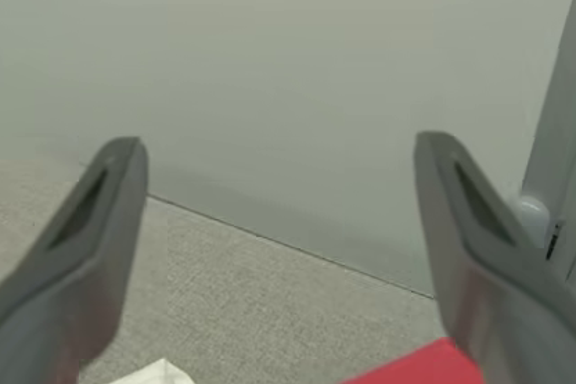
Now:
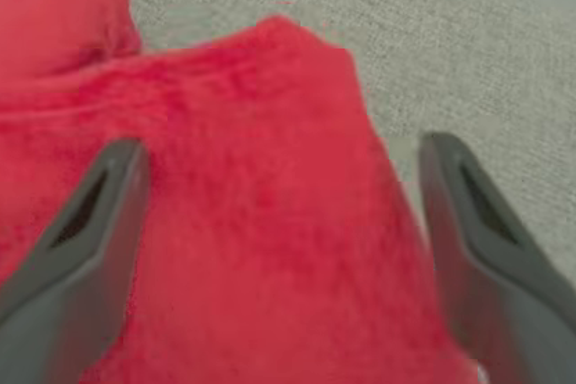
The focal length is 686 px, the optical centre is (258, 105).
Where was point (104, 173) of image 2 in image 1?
on the gripper
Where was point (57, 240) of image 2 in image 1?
on the gripper
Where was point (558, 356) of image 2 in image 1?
on the gripper
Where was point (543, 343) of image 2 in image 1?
on the gripper
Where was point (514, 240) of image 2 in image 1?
on the gripper
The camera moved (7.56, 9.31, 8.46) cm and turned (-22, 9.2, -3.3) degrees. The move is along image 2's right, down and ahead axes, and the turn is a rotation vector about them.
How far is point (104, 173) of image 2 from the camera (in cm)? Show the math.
Same point in image 1: it moves with the camera, so can't triangulate
Estimated depth ≈ 10.2 cm
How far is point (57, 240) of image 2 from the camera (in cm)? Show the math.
Same point in image 1: it moves with the camera, so can't triangulate
Estimated depth ≈ 8.9 cm
